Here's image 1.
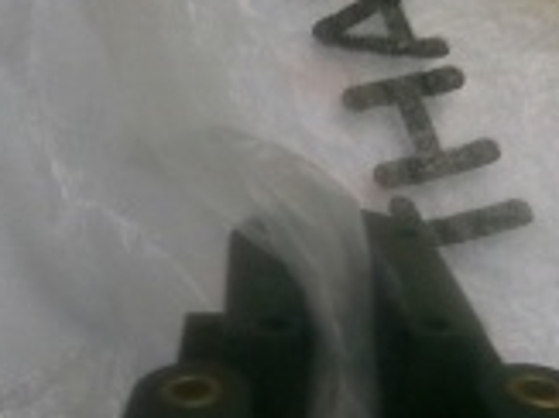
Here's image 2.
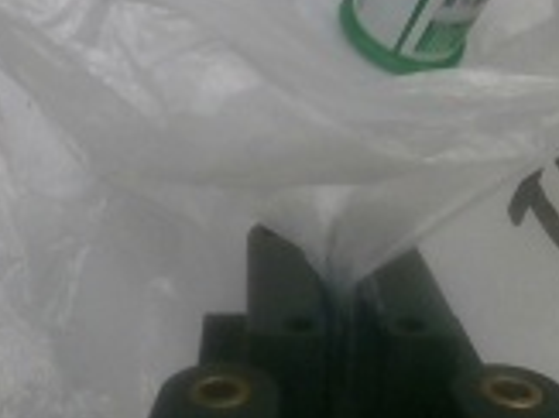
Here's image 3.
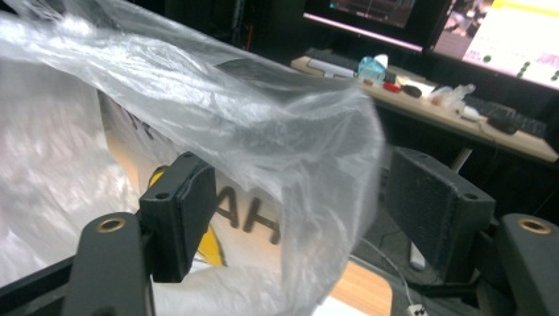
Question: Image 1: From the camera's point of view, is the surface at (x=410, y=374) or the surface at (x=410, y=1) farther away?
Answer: I think the surface at (x=410, y=1).

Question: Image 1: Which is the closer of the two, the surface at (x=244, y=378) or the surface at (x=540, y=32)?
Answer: The surface at (x=244, y=378), it seems.

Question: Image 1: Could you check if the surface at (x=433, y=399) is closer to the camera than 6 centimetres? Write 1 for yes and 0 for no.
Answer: 0

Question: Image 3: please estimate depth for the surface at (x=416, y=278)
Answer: Depth: 134.2 centimetres.

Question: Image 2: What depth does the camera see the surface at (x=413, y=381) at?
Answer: I'd say 7.6 centimetres.

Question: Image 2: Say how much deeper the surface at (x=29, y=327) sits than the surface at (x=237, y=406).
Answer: Close to 6.9 centimetres.

